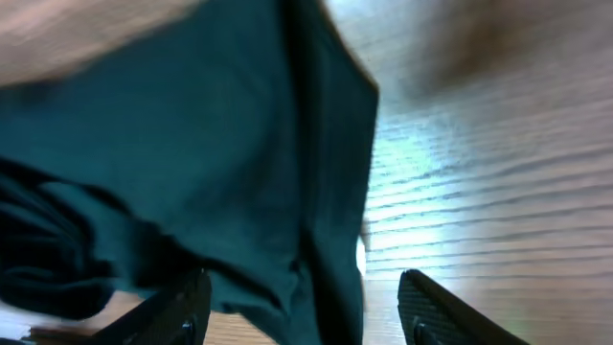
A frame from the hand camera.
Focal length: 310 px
Give the depth of the surface at (297, 225) relative to the camera. I need it in cm. Round it. -> ~16 cm.
Checking: how far is the surface at (217, 255) from my camera right now in cm? Round it. -> ~17 cm.
Find the depth of the surface at (499, 91). I need it in cm. Round it. -> ~11 cm.
Straight-line distance, the surface at (219, 214) to the surface at (186, 112) in cm? Round it. -> ~5 cm.
